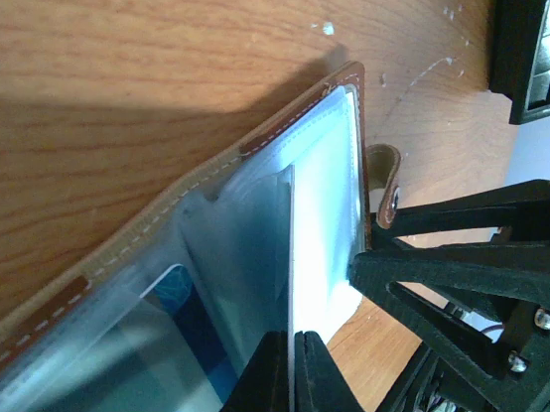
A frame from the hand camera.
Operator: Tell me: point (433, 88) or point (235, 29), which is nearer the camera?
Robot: point (235, 29)
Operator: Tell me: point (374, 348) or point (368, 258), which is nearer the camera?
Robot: point (368, 258)
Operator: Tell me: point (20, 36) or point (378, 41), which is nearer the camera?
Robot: point (20, 36)
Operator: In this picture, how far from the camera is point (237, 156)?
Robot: approx. 3.8 inches
